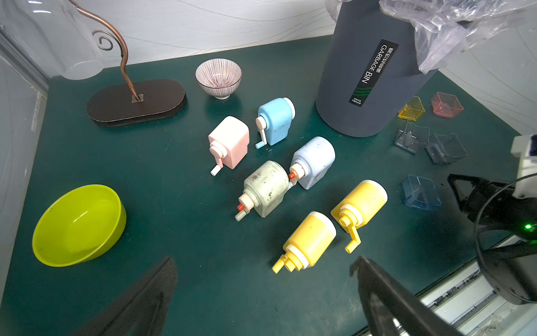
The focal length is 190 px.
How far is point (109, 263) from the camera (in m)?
0.30
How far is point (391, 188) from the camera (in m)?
0.40
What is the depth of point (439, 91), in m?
0.57
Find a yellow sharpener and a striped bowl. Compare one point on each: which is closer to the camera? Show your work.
Yellow sharpener: at (310, 239), depth: about 25.5 cm
Striped bowl: at (219, 74), depth: about 50.5 cm
Comparison: 25.5 < 50.5
Closer to the camera: yellow sharpener
